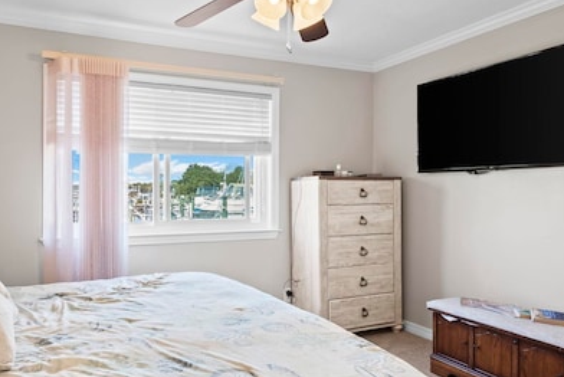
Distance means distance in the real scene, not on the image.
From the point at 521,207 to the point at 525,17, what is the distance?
130 centimetres

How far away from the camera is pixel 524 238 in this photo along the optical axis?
3.31 meters

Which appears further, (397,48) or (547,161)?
(397,48)

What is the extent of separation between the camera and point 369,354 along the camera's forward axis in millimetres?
1422

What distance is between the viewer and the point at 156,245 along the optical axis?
11.0ft

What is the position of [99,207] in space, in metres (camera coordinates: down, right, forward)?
(0.14, -1.33, 3.02)

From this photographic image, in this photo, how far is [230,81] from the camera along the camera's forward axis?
12.3 ft

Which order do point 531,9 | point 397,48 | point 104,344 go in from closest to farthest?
point 104,344
point 531,9
point 397,48

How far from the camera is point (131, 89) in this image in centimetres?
334

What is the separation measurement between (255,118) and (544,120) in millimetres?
2067

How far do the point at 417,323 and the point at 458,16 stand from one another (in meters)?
2.51

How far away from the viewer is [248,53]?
150 inches

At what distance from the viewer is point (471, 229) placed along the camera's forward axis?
365cm

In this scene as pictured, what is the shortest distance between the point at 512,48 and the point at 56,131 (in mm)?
3287

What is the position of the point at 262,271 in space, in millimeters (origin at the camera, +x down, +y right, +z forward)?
(738, -191, 3866)

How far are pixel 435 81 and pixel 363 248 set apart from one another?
4.88ft

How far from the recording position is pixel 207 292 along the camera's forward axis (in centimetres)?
219

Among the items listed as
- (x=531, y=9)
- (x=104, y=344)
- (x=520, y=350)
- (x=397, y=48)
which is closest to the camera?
(x=104, y=344)

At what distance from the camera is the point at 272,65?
157 inches

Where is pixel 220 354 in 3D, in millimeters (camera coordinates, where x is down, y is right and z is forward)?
(543, -204, 1387)

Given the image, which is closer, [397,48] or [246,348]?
[246,348]

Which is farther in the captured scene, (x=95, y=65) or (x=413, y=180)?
(x=413, y=180)

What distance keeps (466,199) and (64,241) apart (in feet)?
10.1
